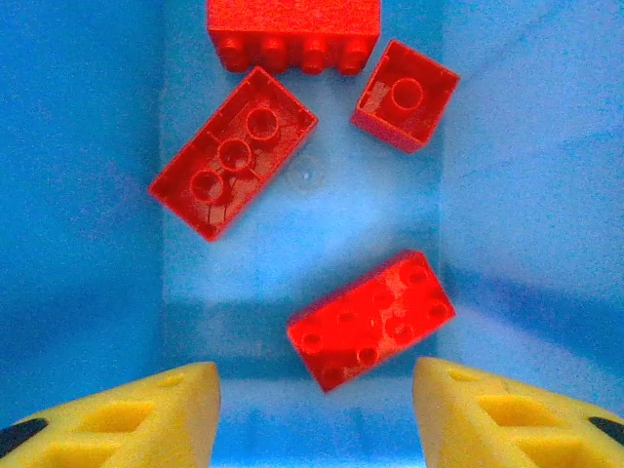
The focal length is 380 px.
> In this picture, how far from the camera is the surface at (462, 363)?
[A] 13 in
[B] 6 in
[C] 3 in
[D] 1 in
B
> In this picture, how far from the camera is the surface at (469, 201)?
[A] 10 in
[B] 6 in
[C] 16 in
B
> In this picture, how far from the camera is the surface at (74, 256)?
[A] 2 in
[B] 4 in
B
> In this picture, how far from the camera is the surface at (424, 89)?
[A] 4 in
[B] 15 in
[C] 10 in
[D] 6 in
D
> In this picture, how far from the camera is the surface at (180, 450)?
[A] 3 in
[B] 1 in
A
> In this picture, how far from the camera is the surface at (513, 256)?
[A] 3 in
[B] 5 in
B
> depth of the surface at (180, 444)
[A] 2 in
[B] 3 in
B
> Q: distance between the surface at (74, 256) and the surface at (424, 89)?
[A] 6 in
[B] 8 in
A
